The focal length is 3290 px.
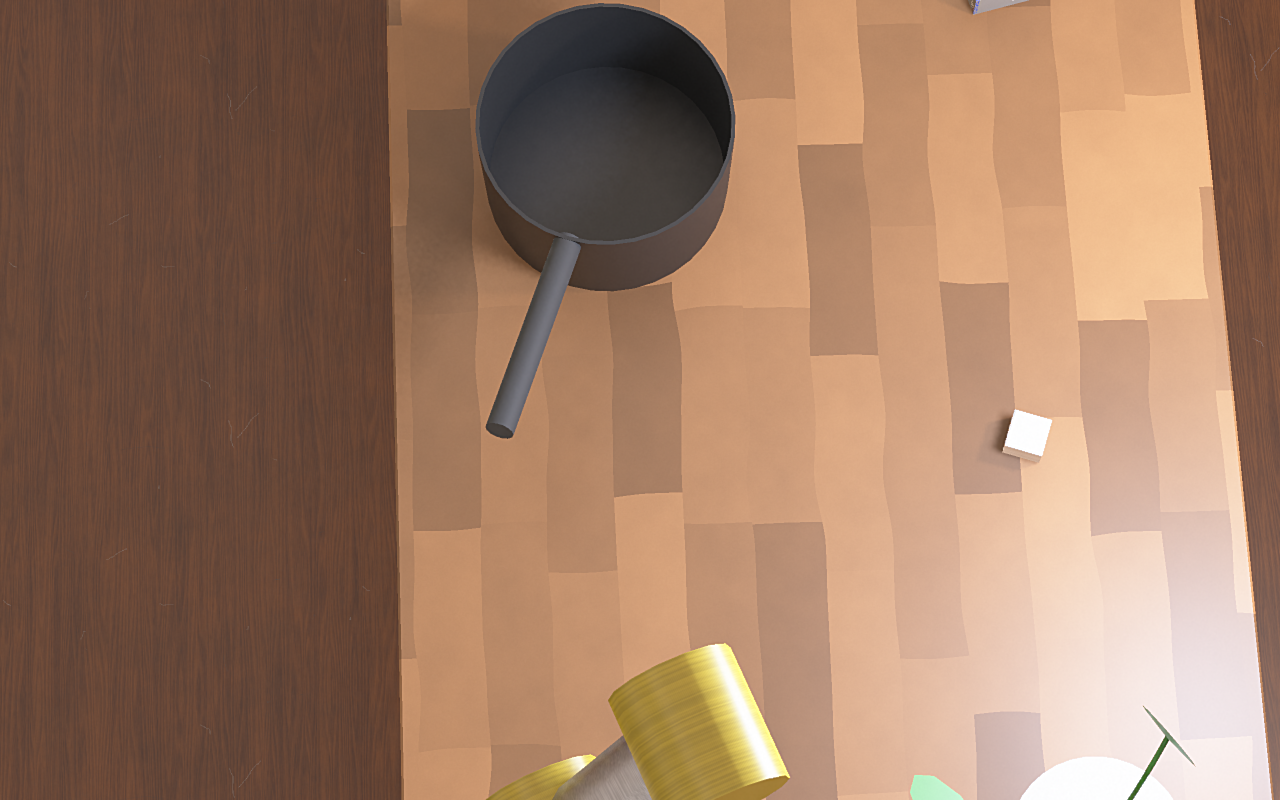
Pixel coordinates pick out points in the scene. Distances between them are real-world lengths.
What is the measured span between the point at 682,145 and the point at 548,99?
0.377ft

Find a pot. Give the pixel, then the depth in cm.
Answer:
(600, 161), 263.3 cm

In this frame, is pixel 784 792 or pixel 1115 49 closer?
pixel 784 792

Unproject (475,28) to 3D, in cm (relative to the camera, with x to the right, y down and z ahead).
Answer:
(-13.4, -30.2, 267.3)

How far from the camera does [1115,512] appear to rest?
2.549 metres

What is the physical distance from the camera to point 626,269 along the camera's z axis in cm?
255.6

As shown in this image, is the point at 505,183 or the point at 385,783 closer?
the point at 505,183

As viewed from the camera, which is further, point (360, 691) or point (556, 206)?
point (360, 691)

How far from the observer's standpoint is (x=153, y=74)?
3651mm

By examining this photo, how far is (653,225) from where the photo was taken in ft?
8.585

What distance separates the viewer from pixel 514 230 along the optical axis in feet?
8.382

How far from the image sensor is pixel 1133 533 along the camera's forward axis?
2.544m

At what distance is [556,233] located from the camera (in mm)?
2497

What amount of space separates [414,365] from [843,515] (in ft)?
1.170

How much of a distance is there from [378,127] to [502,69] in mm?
1089

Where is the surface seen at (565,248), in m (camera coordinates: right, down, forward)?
(-0.056, -0.115, 2.492)

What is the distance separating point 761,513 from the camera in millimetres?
2549

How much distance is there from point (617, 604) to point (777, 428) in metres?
0.189
